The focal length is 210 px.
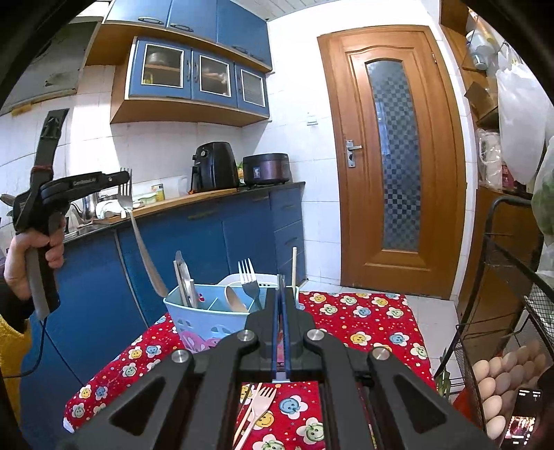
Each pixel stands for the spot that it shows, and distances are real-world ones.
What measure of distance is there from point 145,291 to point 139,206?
32.4 cm

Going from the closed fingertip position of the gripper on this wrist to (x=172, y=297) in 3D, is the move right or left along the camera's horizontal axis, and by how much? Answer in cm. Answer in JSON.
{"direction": "left", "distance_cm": 16.5}

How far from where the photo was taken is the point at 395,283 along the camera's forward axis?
4.298 feet

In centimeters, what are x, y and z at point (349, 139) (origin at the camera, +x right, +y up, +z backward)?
(46.8, 65.5, -120.8)

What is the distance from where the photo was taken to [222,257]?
3.122ft

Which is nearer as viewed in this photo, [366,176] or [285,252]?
[366,176]

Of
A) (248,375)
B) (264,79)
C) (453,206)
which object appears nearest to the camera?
(248,375)

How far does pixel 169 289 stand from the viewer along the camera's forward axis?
72.5 centimetres

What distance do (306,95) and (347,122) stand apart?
379 mm

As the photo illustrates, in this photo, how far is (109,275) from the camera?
519 millimetres

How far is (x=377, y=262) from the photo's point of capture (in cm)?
135.3

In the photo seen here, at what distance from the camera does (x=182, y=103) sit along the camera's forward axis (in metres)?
0.872

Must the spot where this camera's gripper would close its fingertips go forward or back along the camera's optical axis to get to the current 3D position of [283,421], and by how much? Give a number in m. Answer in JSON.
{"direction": "forward", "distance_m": 0.076}

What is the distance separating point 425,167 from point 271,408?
138.1 cm

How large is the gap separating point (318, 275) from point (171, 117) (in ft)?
5.152

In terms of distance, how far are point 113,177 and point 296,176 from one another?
1.418 m

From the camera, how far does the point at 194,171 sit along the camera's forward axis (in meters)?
1.061

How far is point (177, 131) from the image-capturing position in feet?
3.781

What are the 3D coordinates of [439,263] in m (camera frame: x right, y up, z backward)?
(1.071, -0.154, -1.103)

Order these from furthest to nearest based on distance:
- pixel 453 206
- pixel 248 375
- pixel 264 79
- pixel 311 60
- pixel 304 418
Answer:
pixel 264 79 → pixel 311 60 → pixel 453 206 → pixel 304 418 → pixel 248 375

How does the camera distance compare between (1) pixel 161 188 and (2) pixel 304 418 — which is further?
(1) pixel 161 188

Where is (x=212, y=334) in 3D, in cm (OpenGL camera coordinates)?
(-8.8, -12.8, -25.9)

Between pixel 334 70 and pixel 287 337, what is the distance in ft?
5.289

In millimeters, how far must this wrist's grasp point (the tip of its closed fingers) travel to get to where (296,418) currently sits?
215

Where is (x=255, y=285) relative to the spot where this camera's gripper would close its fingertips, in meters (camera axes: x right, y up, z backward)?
(-0.033, -0.027, -0.167)

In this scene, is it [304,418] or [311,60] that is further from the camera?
[311,60]

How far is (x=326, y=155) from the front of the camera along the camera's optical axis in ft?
4.441
